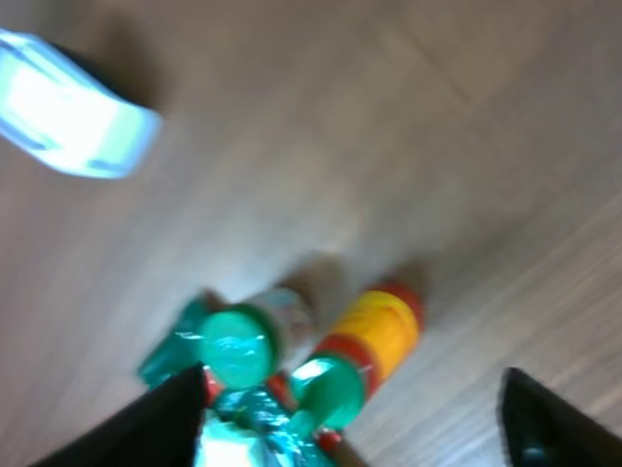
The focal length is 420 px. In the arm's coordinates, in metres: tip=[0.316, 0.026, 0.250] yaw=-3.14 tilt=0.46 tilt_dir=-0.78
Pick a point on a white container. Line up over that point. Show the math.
White container: pixel (29, 92)
Spot straight below the gripper: (461, 244)
Gap right in the image: about -0.377 m
Gap up in the image: about 0.129 m
Image right, in the arm's axes = (cos(yaw), sin(yaw)) = (cos(-3.14), sin(-3.14)) = (-1.000, -0.002)
Image up, in the arm's axes = (-sin(yaw), cos(yaw)) = (0.002, -1.000)
Move = gap right * image right + gap up * image up = -0.377 * (-1.000, -0.002) + 0.129 * (0.002, -1.000) = (0.377, -0.128) m
Goal = tip + move = (0.316, 0.026) + (0.377, -0.128) = (0.693, -0.102) m
Length of the move = sqrt(0.377^2 + (-0.128)^2) = 0.398 m
Already lined up (within 0.02 m)? 0.398 >= 0.02, so no
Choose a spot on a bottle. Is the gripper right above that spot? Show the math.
Bottle: pixel (369, 343)
Spot straight below the gripper: (461, 244)
Gap right in the image: about -0.044 m
Gap up in the image: about -0.051 m
Image right, in the arm's axes = (cos(yaw), sin(yaw)) = (cos(-3.14), sin(-3.14)) = (-1.000, -0.002)
Image up, in the arm's axes = (-sin(yaw), cos(yaw)) = (0.002, -1.000)
Move = gap right * image right + gap up * image up = -0.044 * (-1.000, -0.002) + (-0.051) * (0.002, -1.000) = (0.044, 0.051) m
Goal = tip + move = (0.316, 0.026) + (0.044, 0.051) = (0.360, 0.077) m
Length of the move = sqrt(0.044^2 + 0.051^2) = 0.067 m
Lined up (within 0.02 m)? 0.067 >= 0.02, so no
